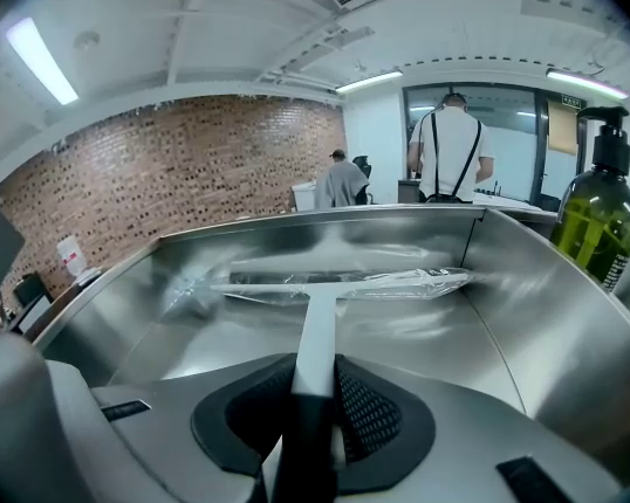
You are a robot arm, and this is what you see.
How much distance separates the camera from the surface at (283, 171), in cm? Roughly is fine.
456 cm

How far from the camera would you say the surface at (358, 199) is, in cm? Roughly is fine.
231 cm

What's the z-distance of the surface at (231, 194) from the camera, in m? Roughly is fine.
3.71 m

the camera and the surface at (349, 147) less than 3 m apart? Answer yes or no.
No

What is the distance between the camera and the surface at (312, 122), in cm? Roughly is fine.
485 cm

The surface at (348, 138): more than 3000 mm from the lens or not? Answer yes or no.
Yes

